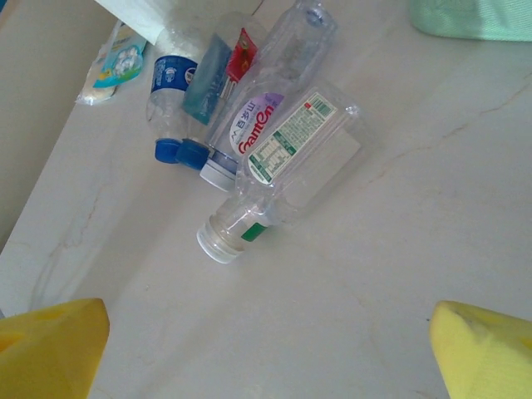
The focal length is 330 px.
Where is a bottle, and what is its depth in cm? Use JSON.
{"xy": [314, 143], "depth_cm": 22.8}
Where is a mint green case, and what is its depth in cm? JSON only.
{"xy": [488, 20], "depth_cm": 22.2}
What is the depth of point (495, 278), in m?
0.200
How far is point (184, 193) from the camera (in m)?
0.365
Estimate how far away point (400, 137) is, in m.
0.258
